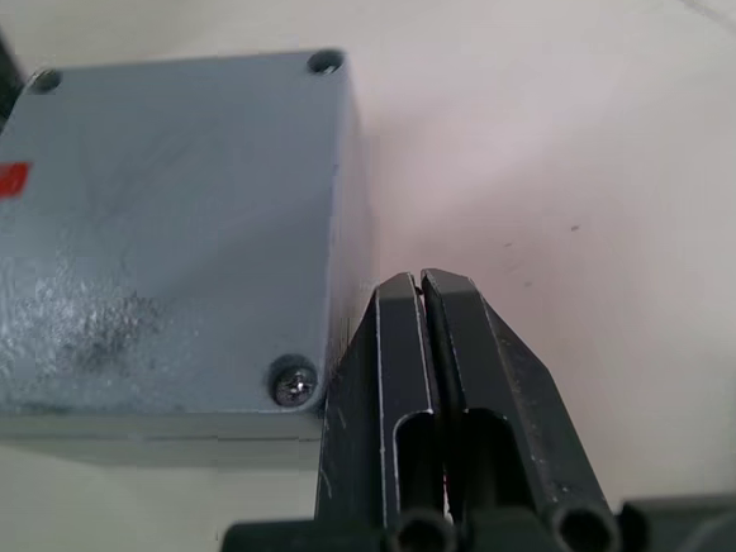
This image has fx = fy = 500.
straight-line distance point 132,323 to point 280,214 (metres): 0.03
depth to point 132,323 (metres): 0.08
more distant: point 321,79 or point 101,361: point 321,79
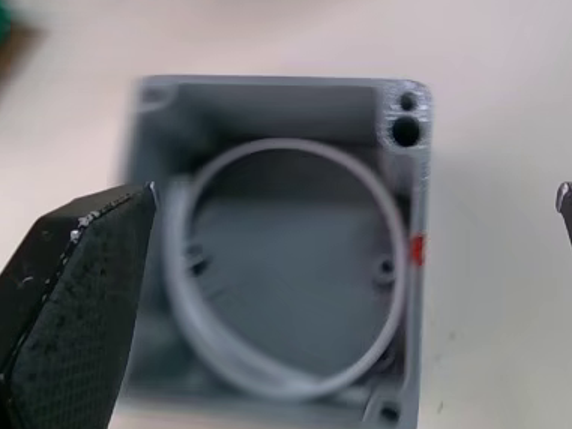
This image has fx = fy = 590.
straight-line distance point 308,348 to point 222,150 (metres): 0.06
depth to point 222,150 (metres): 0.17
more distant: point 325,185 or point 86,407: point 325,185
